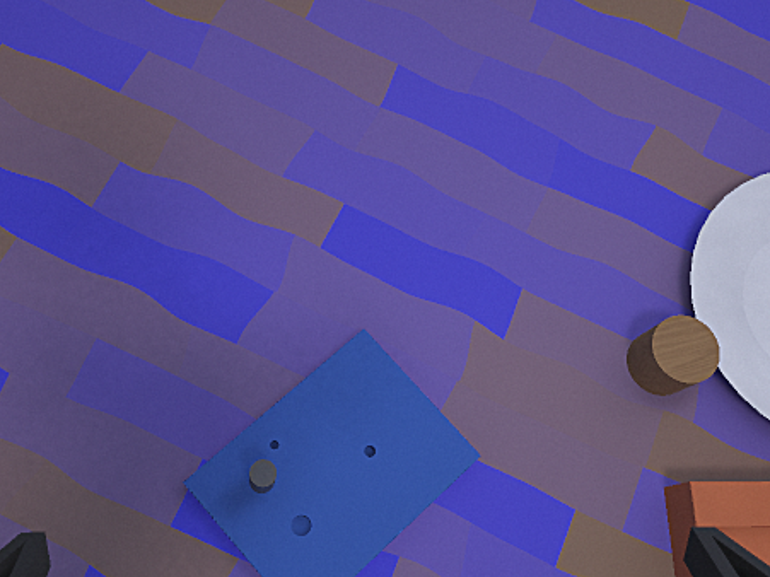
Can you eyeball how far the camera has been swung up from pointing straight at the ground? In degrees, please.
Roughly 21 deg.
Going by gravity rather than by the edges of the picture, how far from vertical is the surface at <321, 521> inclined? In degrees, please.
Roughly 90 deg.
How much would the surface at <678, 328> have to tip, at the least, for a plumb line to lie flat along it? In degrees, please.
Roughly 90 deg.
